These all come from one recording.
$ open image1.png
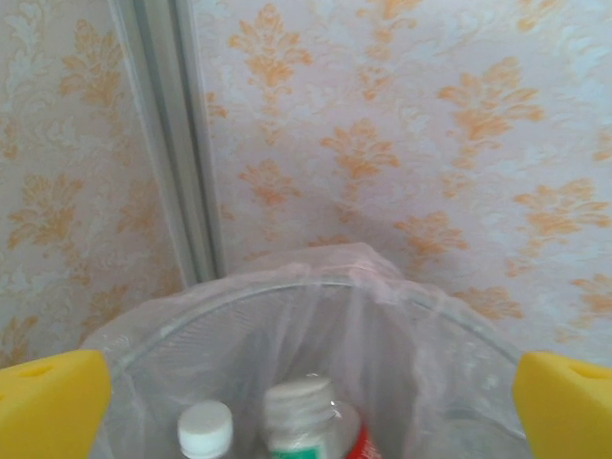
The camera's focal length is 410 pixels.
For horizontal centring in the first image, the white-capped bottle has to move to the right.
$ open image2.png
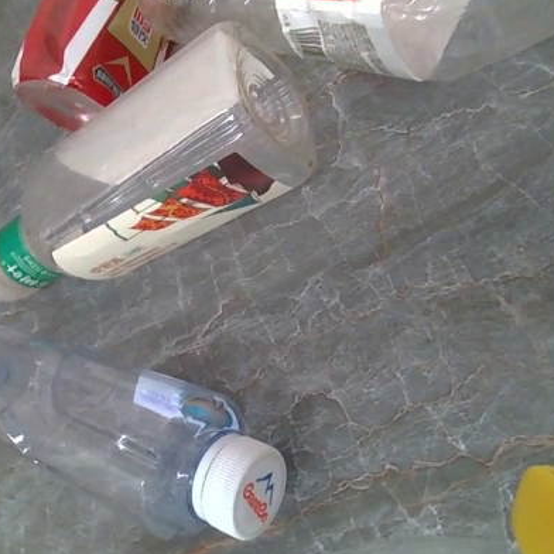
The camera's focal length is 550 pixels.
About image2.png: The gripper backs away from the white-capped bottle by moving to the right.
